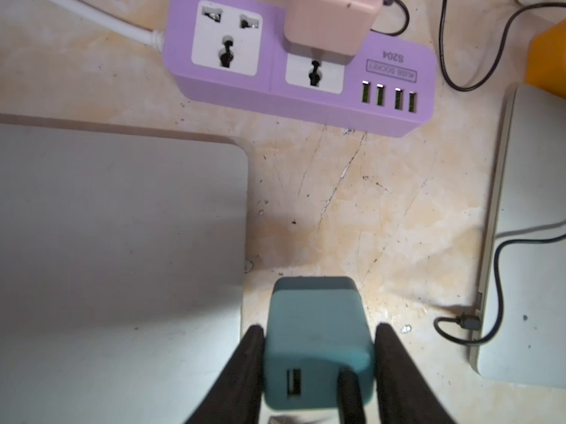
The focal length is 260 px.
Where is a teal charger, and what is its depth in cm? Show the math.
Position in the image: (317, 331)
Endpoints: (265, 344), (371, 340)
Size in pixels = sqrt((371 - 265)^2 + (344 - 340)^2) = 106 px
Real size: about 3.7 cm
Distance from the camera = focal length * real size / size in pixels = 260 * 3.7 / 106 = 9.1 cm
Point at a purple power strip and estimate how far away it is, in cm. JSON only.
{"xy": [393, 63], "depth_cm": 15.5}
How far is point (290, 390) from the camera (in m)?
0.085
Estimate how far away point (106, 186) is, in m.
0.138
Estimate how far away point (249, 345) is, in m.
0.082
